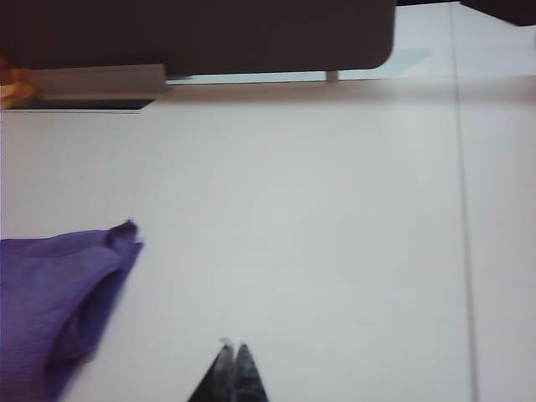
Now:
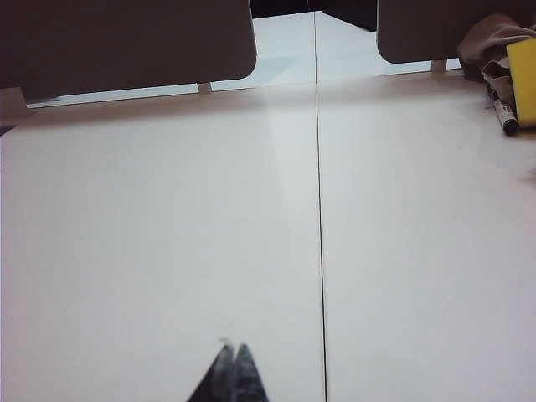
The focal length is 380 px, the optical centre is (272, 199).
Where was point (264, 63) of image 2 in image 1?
[398, 54]
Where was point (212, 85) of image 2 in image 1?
[340, 73]
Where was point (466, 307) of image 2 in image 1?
out of view
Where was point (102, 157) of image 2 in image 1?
[232, 134]
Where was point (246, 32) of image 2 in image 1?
[386, 19]
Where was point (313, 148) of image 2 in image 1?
[454, 147]
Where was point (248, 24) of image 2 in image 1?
[390, 11]
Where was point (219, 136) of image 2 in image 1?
[346, 124]
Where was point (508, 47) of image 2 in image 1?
out of view
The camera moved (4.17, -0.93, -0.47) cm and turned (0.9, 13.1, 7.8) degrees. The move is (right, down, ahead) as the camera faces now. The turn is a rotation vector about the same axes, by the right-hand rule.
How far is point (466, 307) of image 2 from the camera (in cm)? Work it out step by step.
Match in image 1: out of view, so can't triangulate
Depth ≈ 25.1 cm
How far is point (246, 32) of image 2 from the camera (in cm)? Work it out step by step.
Match in image 1: (386, 19)
Lens distortion: small
Corrected for the turn = (386, 19) rotated by (-0.9, -13.1, -7.8) degrees = (272, 25)
Shift in x = 272 - 246 = 26 px
Pixels from centre = 272 - 272 = 0 px
Depth = (focal length * move right - pixels from centre * move ahead) / shift = (380 * 4.17 - 0 * (-0.47)) / 26 = (1584.6 - 0) / 26 = 1584.6 / 26 = 60.9 cm
